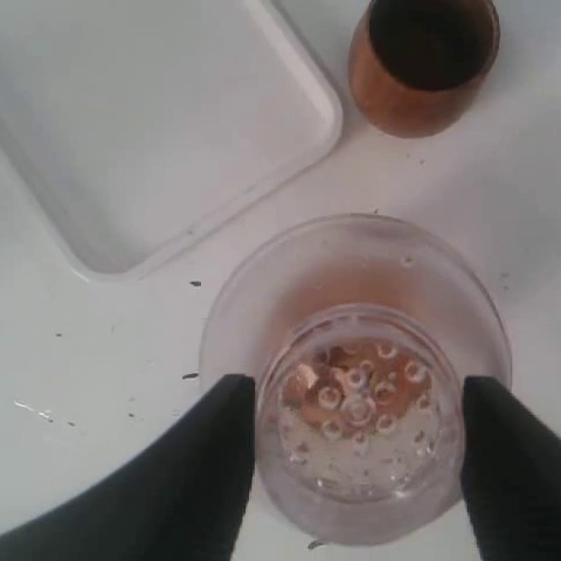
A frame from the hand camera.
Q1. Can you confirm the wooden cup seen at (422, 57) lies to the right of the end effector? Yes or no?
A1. Yes

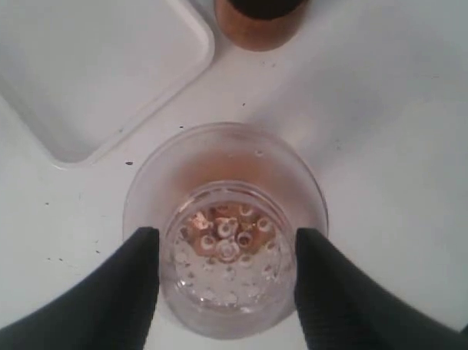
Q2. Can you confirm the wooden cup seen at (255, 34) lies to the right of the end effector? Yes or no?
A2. Yes

